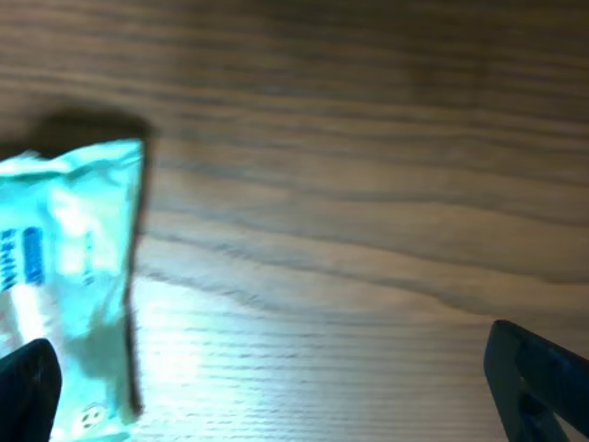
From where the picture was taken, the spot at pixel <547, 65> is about 17.0 cm away.
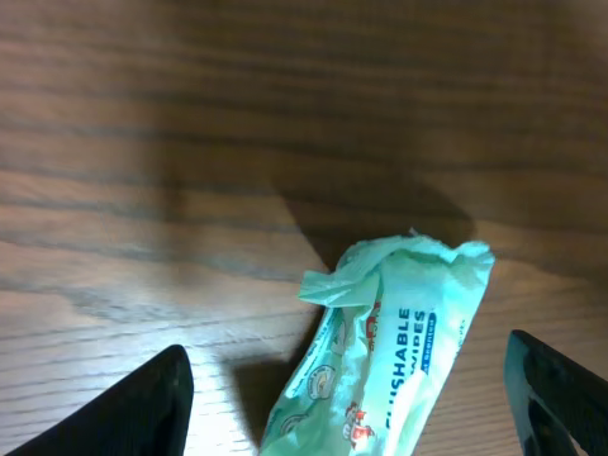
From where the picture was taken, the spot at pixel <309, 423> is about 13.3 cm away.
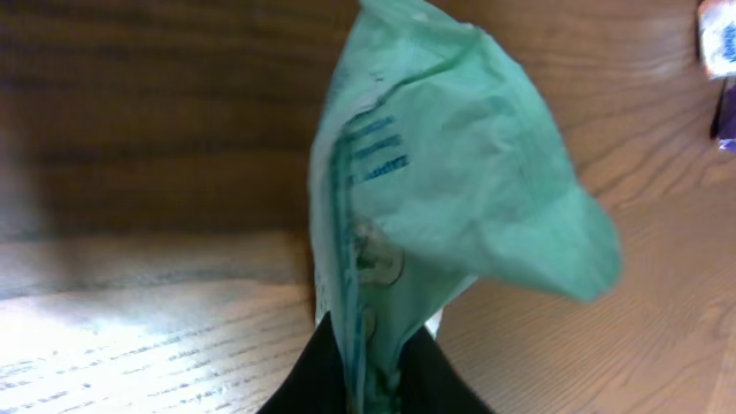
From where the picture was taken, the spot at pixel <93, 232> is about 9.4 cm away.
